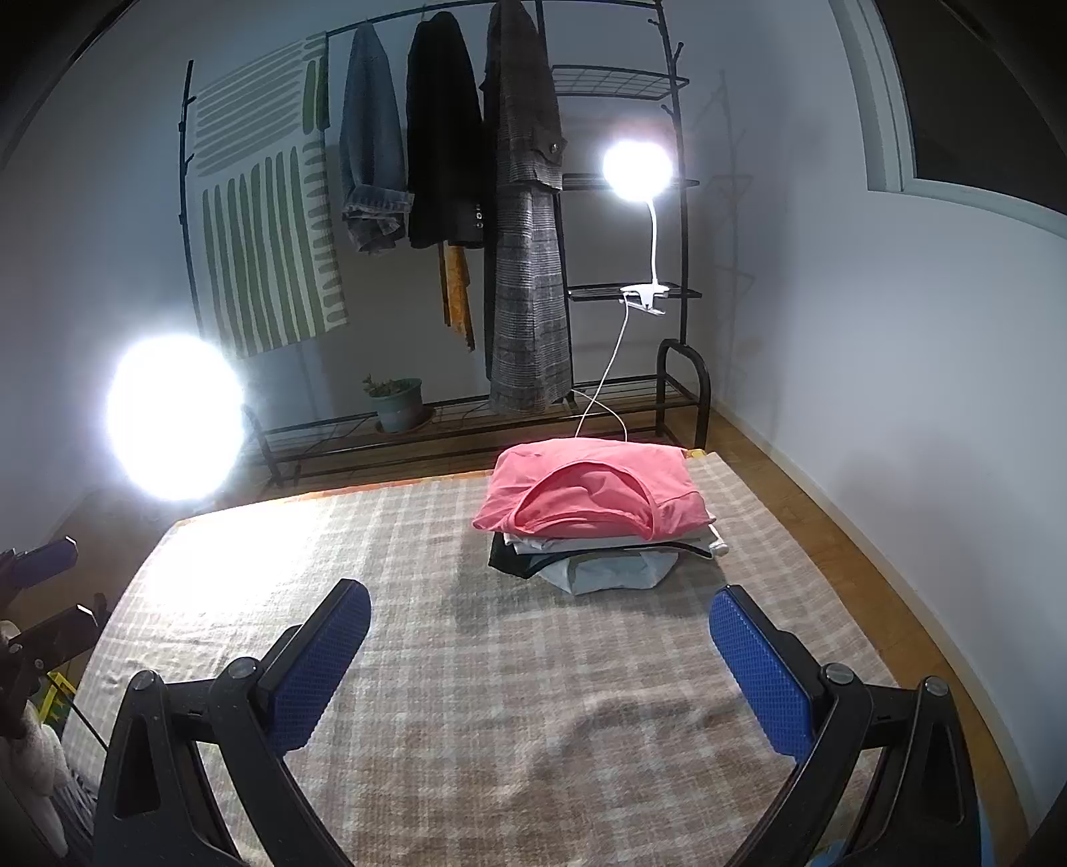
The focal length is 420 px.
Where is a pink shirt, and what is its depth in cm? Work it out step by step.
Pixel: (594, 493)
Edges: (487, 489), (700, 492)
Size in pixels = sqrt((700 - 487)^2 + (492 - 489)^2) = 213 px
True size: about 26.4 cm
Distance = focal length * true size / size in pixels = 420 * 26.4 / 213 = 52.1 cm
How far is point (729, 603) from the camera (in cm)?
9.8
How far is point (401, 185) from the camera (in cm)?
64.9
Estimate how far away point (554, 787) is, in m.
0.28
